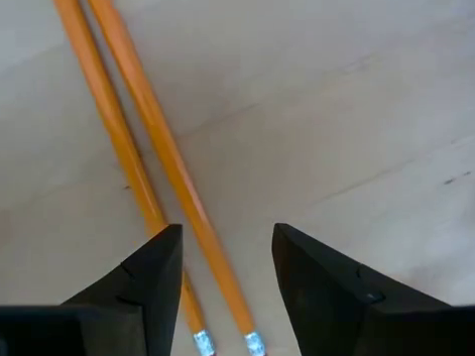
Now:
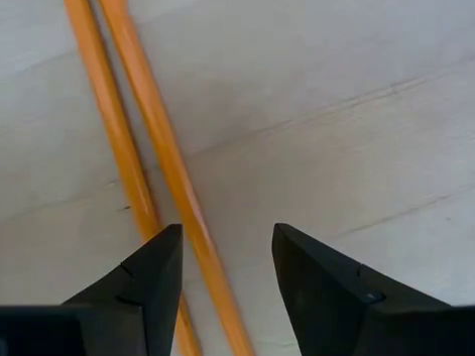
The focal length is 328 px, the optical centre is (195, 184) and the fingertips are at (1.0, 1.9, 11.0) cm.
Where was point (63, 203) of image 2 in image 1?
[66, 188]
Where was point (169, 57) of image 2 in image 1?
[155, 45]
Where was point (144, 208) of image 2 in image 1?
[144, 192]
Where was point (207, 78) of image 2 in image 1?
[190, 61]
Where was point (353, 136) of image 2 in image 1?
[329, 109]
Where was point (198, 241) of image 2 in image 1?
[194, 218]
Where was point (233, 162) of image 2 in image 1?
[221, 140]
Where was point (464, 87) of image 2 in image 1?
[423, 59]
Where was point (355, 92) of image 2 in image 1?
[326, 68]
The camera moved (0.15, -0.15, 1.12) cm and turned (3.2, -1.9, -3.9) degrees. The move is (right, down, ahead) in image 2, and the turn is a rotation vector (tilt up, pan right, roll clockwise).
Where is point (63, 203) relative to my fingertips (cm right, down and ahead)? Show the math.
Match in image 1: (66, 188)
Lens distortion: small
Corrected for the turn = (66, 188) rotated by (-3.2, 1.9, 3.9) degrees = (78, 198)
Parallax in x = 78 - 63 = 15 px
Pixels from centre = 78 - 195 = -117 px
Depth = (focal length · move right - pixels from centre · move ahead) / parallax = (328 · 0.15 - (-117) · 1.12) / 15 = (49.2 - (-131.04)) / 15 = 180.24 / 15 = 12.0 cm
Right of the camera = (x - centre x) · depth / focal length = (63 - 195) · 12.0 / 328 = -4.8 cm
Down from the camera = (y - centre y) · depth / focal length = (203 - 184) · 12.0 / 328 = 0.7 cm
From the fingertips = (right, down, depth) - fingertips = (-4.8, 0.7, 12.0) - (1.0, 1.9, 11.0) = (-5.8, -1.2, 1.0) cm
Between the fingers? no
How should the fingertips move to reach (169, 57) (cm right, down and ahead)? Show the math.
Match in image 1: (155, 45)
Lens distortion: small
Corrected for the turn = (155, 45) rotated by (-3.2, 1.9, 3.9) degrees = (175, 65)
Parallax in y = 65 - 57 = 8 px, too small to triangulate
Depth by eye ≈ 11.0 cm
Right of the camera = (x - centre x) · depth / focal length = (169 - 195) · 11.0 / 328 = -0.9 cm
Down from the camera = (y - centre y) · depth / focal length = (57 - 184) · 11.0 / 328 = -4.3 cm
From the fingertips = (right, down, depth) - fingertips = (-0.9, -4.3, 11.0) - (1.0, 1.9, 11.0) = (-1.9, -6.2, 0.0) cm
Between the fingers? no
